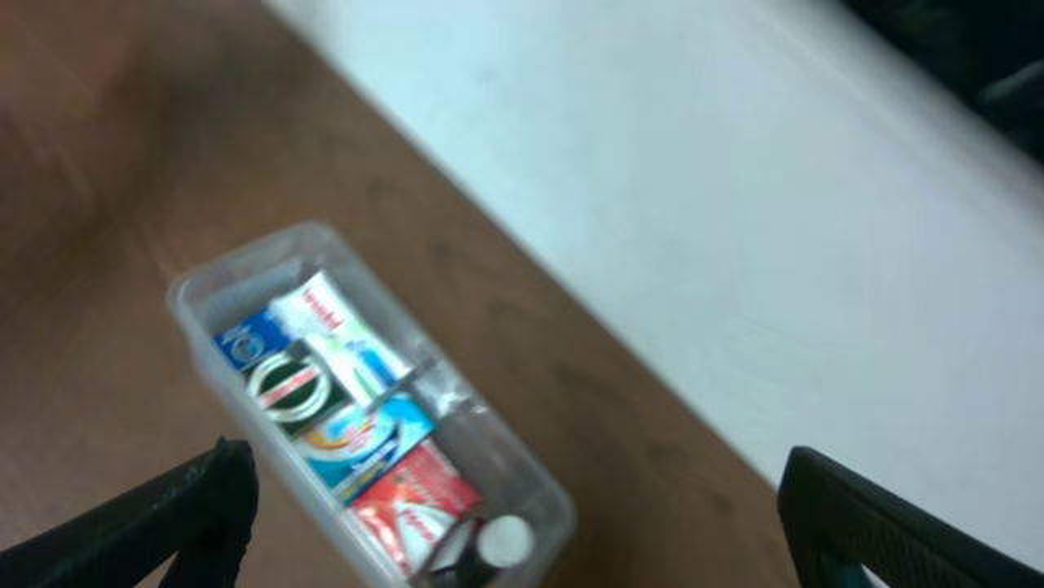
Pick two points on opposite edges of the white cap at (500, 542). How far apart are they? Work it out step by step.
True span ≈ 3.8 cm
Edge pixels: (477, 542), (534, 542)
Span in the image = 534 - 477 = 57 px
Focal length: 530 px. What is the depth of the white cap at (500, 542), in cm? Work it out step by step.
Depth = focal length · true span / span in the image = 530 · 3.8 / 57 = 35.3 cm
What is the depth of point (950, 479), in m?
0.499
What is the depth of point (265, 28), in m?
0.708
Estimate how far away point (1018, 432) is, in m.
0.445
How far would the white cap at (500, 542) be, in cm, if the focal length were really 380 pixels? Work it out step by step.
Depth = focal length · true span / span in the image = 380 · 3.8 / 57 = 25.3 cm
